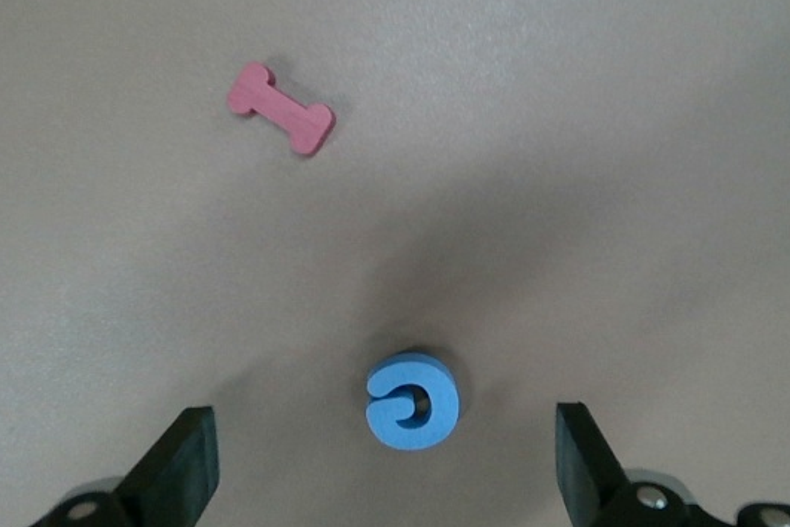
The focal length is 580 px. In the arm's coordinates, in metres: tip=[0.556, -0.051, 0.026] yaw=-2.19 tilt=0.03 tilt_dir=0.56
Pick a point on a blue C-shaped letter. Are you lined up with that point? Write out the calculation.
Blue C-shaped letter: at (403, 430)
Where the gripper would land: (394, 376)
Gap right in the image ≈ 0.003 m
Gap up in the image ≈ -0.019 m
Image right, in the arm's axes = (cos(yaw), sin(yaw)) = (cos(-2.19), sin(-2.19)) = (-0.580, -0.814)
Image up, in the arm's axes = (-sin(yaw), cos(yaw)) = (0.814, -0.580)
Move = gap right × image right + gap up × image up = 0.003 × (-0.580, -0.814) + (-0.019) × (0.814, -0.580) = (-0.017, 0.009) m
New position = tip + move = (0.556, -0.051) + (-0.017, 0.009) = (0.539, -0.042) m
Distance to move = √((-0.017)² + 0.009²) = 0.019 m
Lined up (within 0.02 m)? 0.019 < 0.02, so yes
